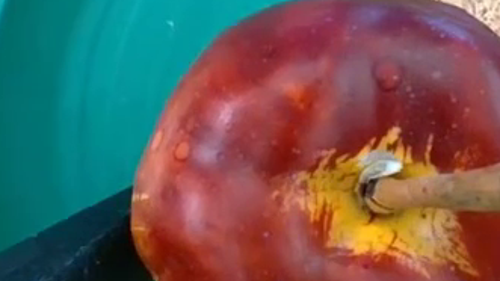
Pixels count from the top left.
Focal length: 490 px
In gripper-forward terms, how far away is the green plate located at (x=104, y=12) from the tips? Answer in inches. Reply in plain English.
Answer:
The green plate located at (x=104, y=12) is 2.7 inches ahead.
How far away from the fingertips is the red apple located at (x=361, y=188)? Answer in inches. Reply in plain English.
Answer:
roughly 1.2 inches
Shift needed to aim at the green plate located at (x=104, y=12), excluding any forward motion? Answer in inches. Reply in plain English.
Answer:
Correction is 2.9 inches to the left and 1.2 inches up.
